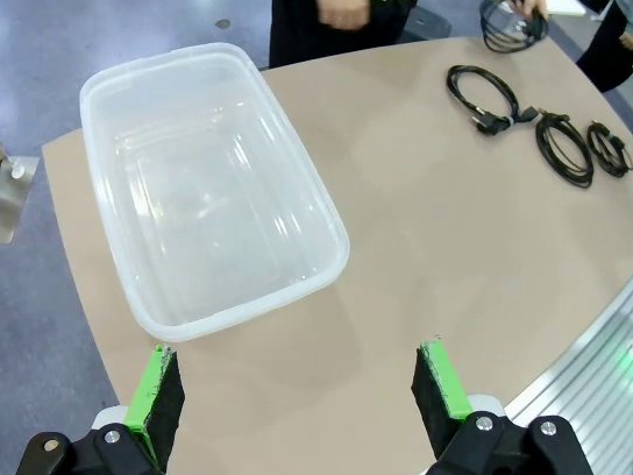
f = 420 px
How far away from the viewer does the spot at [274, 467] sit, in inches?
Estimated at 15.6 inches.
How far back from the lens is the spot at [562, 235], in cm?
Roughly 62.4 centimetres.
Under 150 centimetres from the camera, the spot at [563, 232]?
Yes.
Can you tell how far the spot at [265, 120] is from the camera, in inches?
Approximately 18.4 inches.
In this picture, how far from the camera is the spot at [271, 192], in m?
The spot at [271, 192] sits about 0.525 metres away.
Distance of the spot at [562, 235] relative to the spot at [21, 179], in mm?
I get 1741 millimetres.
